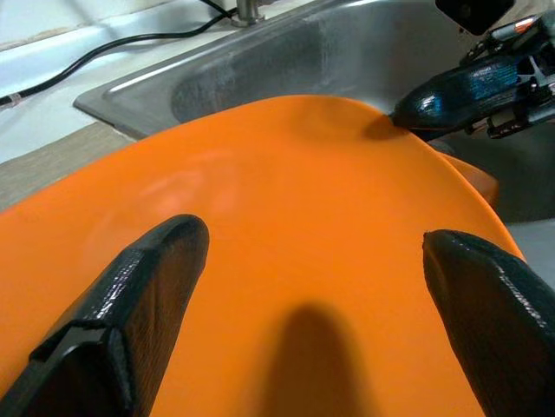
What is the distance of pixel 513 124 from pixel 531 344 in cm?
17.4

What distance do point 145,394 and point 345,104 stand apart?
0.170 metres

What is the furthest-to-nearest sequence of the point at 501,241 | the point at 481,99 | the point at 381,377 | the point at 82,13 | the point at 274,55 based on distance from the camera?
1. the point at 274,55
2. the point at 82,13
3. the point at 481,99
4. the point at 501,241
5. the point at 381,377

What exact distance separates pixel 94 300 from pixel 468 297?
0.078 m

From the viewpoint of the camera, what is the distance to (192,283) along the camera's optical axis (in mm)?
97

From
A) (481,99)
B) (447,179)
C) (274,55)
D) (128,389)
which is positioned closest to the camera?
(128,389)

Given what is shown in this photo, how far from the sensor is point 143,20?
1.308ft

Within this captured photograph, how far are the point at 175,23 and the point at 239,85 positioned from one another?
0.375 ft

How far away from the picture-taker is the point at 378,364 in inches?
3.96

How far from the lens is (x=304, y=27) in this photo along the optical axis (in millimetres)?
472

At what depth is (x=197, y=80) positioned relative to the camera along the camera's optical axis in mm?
359

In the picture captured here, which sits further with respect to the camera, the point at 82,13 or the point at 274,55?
the point at 274,55

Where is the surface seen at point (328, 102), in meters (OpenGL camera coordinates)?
(0.026, 0.063, -0.197)

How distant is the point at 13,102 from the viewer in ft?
1.017

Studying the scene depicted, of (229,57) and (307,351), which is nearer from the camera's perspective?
(307,351)

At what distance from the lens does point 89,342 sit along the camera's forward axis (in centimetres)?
5.6

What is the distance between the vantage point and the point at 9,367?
0.114 meters

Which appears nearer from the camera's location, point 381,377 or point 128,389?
point 128,389

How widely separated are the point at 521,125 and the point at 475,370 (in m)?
0.168

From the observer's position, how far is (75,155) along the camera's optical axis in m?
0.245

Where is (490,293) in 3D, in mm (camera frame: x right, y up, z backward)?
(43, -16, -72)

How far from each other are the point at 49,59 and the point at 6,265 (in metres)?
0.288

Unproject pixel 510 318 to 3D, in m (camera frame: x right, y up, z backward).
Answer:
(0.043, -0.020, -0.066)
